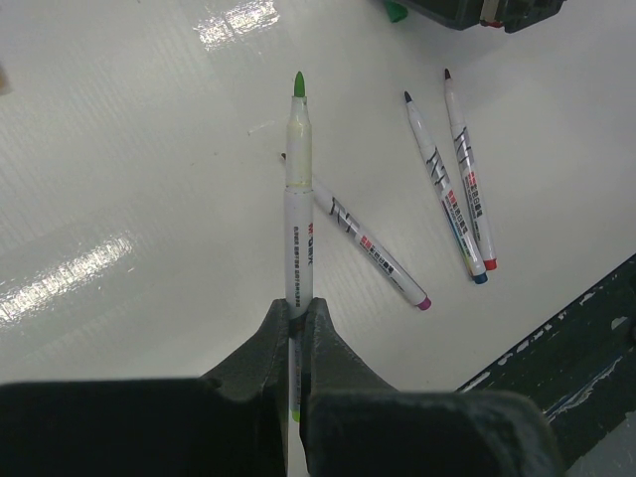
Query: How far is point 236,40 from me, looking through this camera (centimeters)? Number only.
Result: 20.9
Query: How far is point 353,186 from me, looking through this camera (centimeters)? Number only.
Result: 23.5
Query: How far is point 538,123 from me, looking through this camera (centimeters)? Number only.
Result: 27.4
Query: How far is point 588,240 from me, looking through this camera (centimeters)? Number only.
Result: 29.7
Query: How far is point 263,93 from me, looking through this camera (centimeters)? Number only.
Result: 21.5
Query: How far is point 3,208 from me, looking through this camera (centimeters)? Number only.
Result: 18.3
